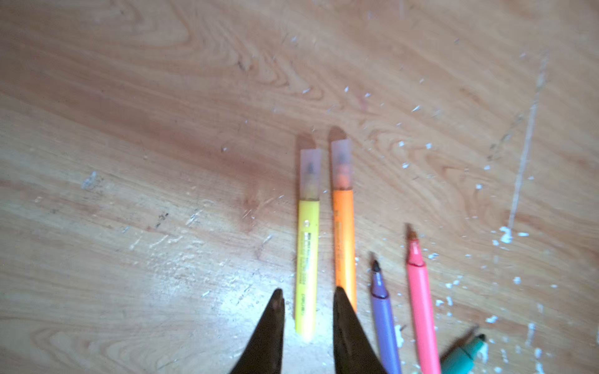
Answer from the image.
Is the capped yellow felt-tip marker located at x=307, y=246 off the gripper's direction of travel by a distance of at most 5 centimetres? Yes
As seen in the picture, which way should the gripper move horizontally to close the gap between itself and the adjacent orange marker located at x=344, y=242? Right
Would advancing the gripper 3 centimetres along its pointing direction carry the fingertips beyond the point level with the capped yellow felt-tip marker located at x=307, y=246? No
